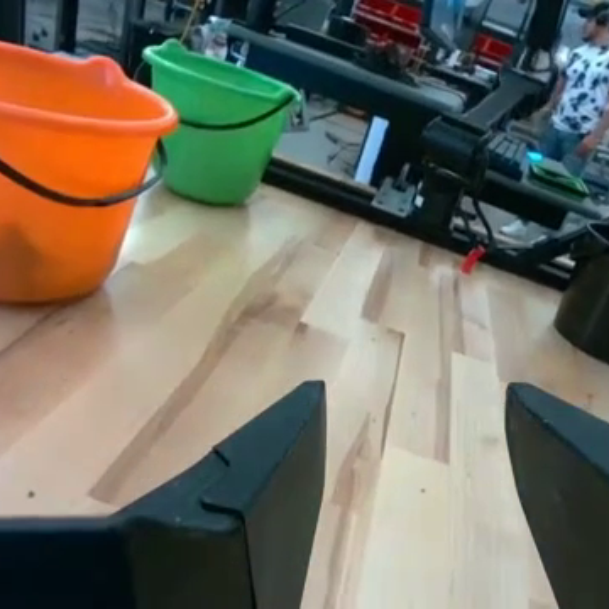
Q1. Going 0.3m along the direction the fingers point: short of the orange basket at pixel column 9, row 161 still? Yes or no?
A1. no

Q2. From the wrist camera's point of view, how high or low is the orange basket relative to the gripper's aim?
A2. 0.032m up

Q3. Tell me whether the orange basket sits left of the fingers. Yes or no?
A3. yes

